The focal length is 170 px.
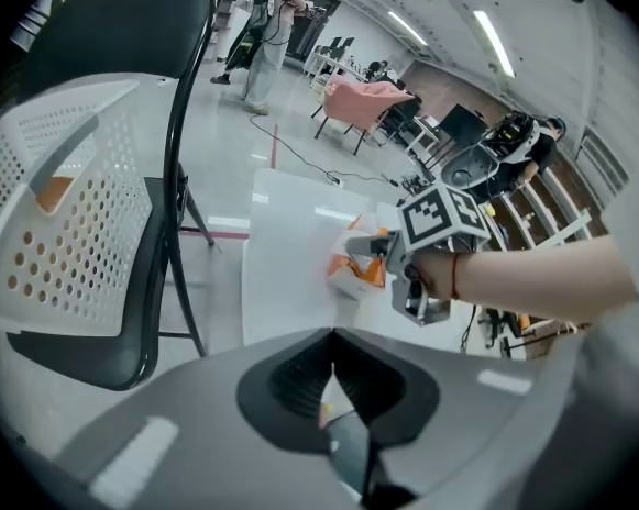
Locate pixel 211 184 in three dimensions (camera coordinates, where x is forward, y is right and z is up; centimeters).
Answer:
(75.2, -57.6, 36.7)

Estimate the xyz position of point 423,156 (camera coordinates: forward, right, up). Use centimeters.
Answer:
(313.9, 248.6, 235.3)

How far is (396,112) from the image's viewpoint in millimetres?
1938

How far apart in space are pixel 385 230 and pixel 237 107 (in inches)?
71.81

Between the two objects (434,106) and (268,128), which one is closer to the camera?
(268,128)

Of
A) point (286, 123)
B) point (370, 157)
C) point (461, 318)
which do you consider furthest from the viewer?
point (370, 157)

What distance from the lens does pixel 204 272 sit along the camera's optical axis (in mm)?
580

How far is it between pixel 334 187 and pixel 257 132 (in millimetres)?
1163

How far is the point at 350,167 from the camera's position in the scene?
4.746ft

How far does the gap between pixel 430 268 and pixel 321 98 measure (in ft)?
11.156

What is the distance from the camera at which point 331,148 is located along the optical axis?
1.464m

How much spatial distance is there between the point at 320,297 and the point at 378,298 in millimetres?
140

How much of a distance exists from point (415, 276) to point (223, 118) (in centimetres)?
167.4

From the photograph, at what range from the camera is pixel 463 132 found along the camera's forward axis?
209.2 cm

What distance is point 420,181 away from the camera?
202.8 centimetres

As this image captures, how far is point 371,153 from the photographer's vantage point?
6.306 feet

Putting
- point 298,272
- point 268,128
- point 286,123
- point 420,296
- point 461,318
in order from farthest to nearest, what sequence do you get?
point 286,123 → point 268,128 → point 461,318 → point 298,272 → point 420,296

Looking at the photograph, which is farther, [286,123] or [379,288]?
[286,123]

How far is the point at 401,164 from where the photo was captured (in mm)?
2388

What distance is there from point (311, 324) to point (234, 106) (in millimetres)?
1933

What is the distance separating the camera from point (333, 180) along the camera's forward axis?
44.91 inches

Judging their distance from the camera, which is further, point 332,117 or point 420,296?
point 332,117

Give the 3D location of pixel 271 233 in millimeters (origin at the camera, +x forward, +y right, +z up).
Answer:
(291, -87, 38)
